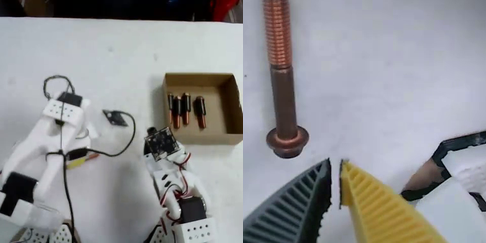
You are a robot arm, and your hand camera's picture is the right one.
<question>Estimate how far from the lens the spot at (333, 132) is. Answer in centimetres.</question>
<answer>16.9</answer>
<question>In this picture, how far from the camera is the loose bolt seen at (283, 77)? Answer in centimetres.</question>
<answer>13.0</answer>
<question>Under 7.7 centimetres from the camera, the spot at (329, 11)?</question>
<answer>no</answer>
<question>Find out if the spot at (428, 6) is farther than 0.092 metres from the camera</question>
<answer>yes</answer>
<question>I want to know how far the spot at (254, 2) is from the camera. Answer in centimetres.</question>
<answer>11.7</answer>
